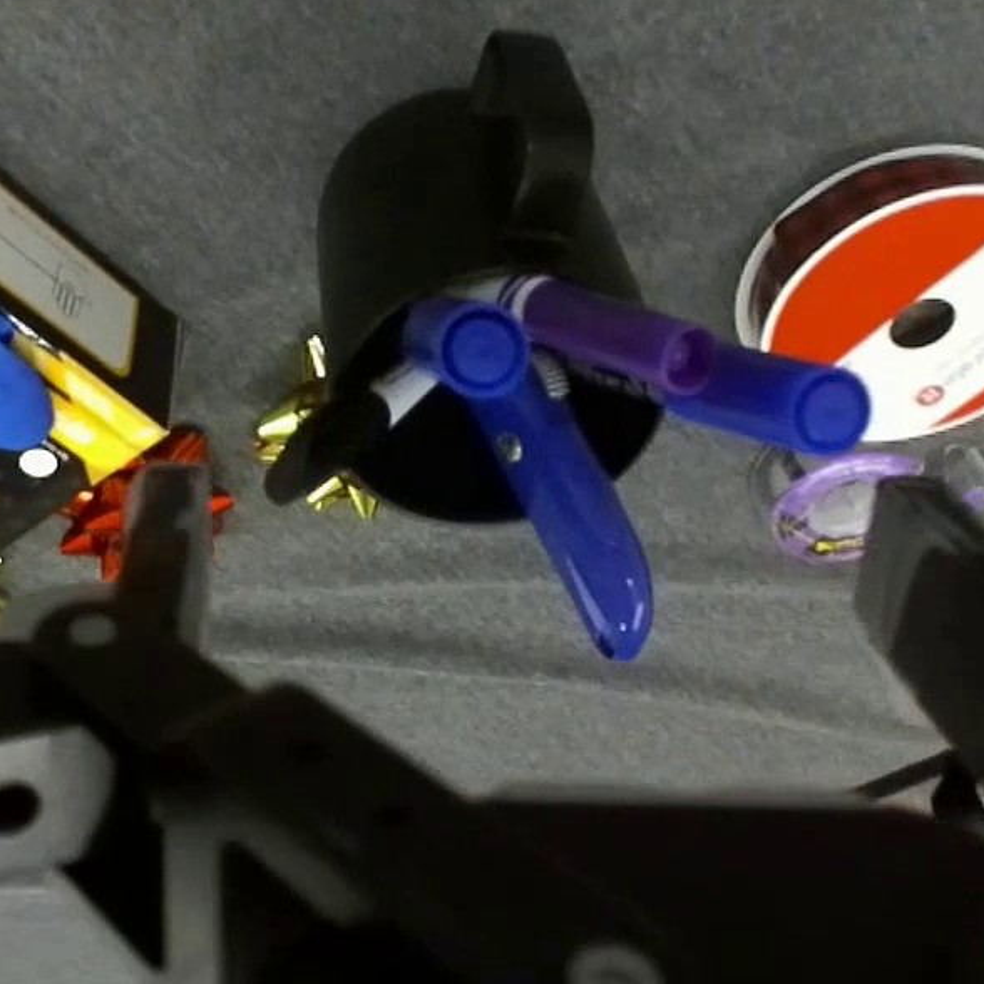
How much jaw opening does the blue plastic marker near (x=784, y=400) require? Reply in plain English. Looks like 15 mm.
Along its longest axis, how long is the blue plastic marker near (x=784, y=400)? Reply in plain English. I'd say 28 mm.
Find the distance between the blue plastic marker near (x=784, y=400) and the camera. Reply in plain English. Maybe 212 mm.
